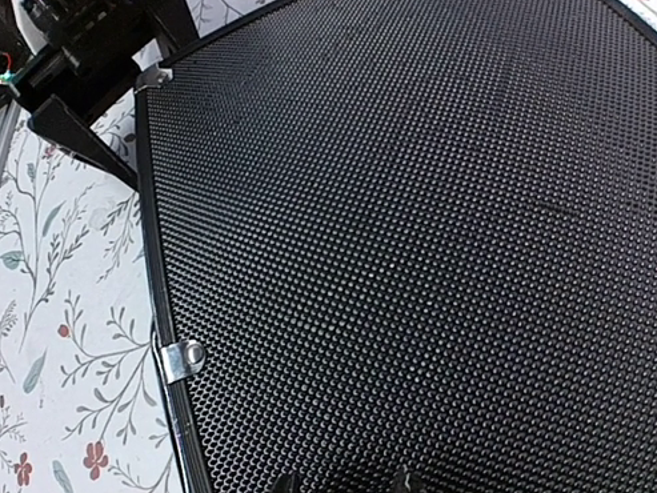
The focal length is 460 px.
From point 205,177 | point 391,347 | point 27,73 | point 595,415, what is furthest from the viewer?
point 27,73

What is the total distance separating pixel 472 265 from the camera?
0.357ft

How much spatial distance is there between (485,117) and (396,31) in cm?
5.6

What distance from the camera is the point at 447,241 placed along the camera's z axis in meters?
0.114

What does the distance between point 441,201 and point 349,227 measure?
0.026 meters

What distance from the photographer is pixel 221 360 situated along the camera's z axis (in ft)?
0.389

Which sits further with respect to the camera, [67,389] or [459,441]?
[67,389]

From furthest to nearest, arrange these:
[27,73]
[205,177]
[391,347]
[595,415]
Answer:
[27,73] > [205,177] > [391,347] > [595,415]

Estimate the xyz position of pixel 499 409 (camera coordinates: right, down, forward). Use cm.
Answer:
(3.8, 3.6, 9.2)

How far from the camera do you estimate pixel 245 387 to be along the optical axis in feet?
0.371

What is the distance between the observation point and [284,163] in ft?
0.467

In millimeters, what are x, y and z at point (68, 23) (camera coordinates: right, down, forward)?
(-117, -101, 165)

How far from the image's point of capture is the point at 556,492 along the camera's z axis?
80 millimetres

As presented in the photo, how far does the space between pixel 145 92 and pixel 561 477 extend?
0.684ft

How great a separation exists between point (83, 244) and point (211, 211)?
154 millimetres

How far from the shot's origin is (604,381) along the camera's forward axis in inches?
3.41

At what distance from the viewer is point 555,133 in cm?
11.8

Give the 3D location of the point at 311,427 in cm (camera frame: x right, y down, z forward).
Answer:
(-0.4, 4.3, 10.3)

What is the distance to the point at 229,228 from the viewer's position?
0.137 meters

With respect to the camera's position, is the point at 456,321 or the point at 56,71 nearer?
the point at 456,321

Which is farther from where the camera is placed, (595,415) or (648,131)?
(648,131)

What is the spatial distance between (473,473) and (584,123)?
0.101 meters
